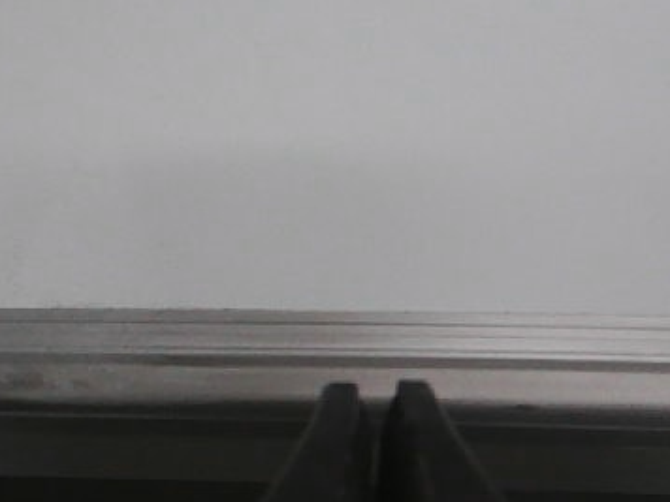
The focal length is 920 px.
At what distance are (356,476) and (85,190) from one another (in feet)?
0.438

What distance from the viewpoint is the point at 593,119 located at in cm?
19.0

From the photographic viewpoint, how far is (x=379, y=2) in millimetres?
200

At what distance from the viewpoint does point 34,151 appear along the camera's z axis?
0.209 metres

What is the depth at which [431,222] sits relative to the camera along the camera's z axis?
7.61 inches

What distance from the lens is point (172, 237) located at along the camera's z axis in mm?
202

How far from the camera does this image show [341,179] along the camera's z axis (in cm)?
19.8

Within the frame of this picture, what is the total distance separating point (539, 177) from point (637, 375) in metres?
0.044

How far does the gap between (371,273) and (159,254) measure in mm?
46

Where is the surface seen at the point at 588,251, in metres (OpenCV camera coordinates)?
(0.052, 0.000, 0.188)

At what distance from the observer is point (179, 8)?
20.7 centimetres

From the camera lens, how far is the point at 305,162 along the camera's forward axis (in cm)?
19.9

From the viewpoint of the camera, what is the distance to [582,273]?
18.8cm

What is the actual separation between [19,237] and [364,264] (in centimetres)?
7.7

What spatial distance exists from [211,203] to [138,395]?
42 millimetres

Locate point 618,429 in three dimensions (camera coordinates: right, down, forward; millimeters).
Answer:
(56, 35, 183)

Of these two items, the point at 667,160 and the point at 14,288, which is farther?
the point at 14,288

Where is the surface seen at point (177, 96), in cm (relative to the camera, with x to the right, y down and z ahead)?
(-3.5, -3.4, 20.6)

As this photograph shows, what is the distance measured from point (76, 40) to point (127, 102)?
19 mm
